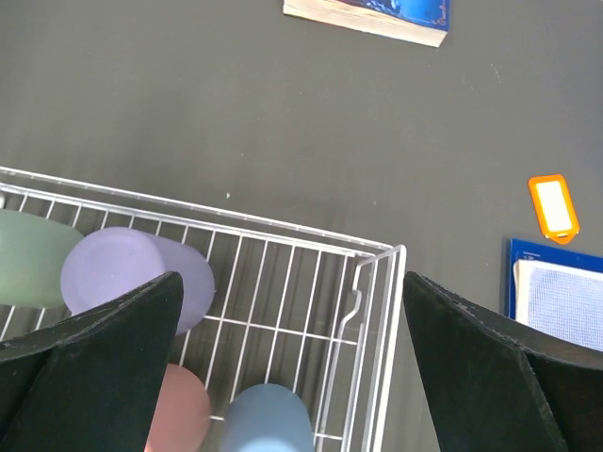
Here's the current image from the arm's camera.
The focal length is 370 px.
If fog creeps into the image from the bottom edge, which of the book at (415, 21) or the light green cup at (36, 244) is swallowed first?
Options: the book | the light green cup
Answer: the light green cup
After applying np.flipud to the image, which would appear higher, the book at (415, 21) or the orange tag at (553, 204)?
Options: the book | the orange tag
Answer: the orange tag
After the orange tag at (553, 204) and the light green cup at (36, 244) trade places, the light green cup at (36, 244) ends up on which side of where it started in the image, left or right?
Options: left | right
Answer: right
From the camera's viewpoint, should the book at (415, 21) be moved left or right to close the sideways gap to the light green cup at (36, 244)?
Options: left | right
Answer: left
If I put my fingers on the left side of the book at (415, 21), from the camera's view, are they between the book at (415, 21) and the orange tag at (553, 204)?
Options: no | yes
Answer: no
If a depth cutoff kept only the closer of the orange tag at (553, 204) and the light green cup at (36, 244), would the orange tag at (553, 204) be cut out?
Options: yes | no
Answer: yes
